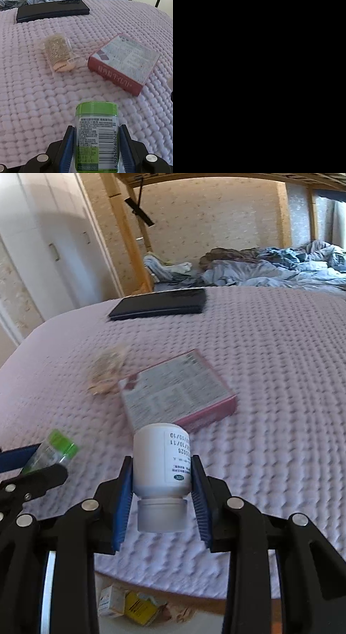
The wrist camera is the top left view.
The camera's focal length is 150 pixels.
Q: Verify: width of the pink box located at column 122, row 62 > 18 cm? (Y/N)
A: N
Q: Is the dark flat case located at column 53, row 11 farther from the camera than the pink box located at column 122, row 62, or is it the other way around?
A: The dark flat case.
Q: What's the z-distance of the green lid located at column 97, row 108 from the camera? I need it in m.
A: I'd estimate 0.11 m.
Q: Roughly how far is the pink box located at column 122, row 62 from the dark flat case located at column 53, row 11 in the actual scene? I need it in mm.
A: About 204 mm apart.
